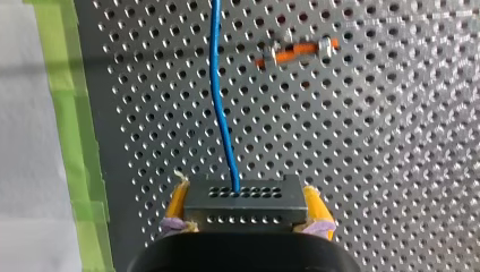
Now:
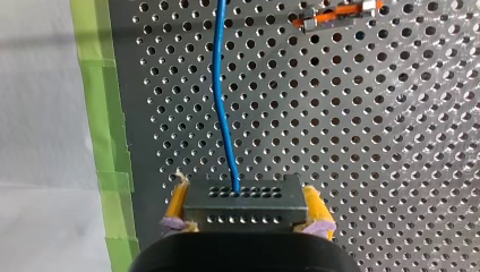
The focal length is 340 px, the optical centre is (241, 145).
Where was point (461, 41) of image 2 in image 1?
[422, 65]
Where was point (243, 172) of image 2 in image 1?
hidden
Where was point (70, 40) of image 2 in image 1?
[40, 69]
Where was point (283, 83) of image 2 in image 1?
[255, 108]
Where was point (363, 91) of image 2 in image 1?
[333, 115]
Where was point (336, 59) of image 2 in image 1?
[305, 84]
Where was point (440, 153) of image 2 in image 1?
[410, 171]
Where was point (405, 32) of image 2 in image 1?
[369, 57]
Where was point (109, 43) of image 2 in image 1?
[80, 73]
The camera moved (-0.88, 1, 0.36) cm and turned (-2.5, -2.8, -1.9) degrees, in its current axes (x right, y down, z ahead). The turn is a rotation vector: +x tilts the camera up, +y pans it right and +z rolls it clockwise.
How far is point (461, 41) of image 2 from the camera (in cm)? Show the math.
Match in image 1: (422, 65)
Lens distortion: small
Corrected for the turn = (422, 65) rotated by (2.5, 2.8, 1.9) degrees = (449, 53)
Disparity in x = 449 − 461 = -12 px
Pixels from centre = 449 − 241 = 208 px
Depth = (focal length × move right − pixels from centre × move ahead) ÷ disparity = (340 × (-0.88) − 208 × 0.36) ÷ (-12) = (-299.2 − 74.88) ÷ (-12) = -374.08 ÷ (-12) = 31.2 cm
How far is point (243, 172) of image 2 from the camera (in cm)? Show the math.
Match in image 1: hidden, so can't triangulate
Estimated depth ≈ 37.8 cm
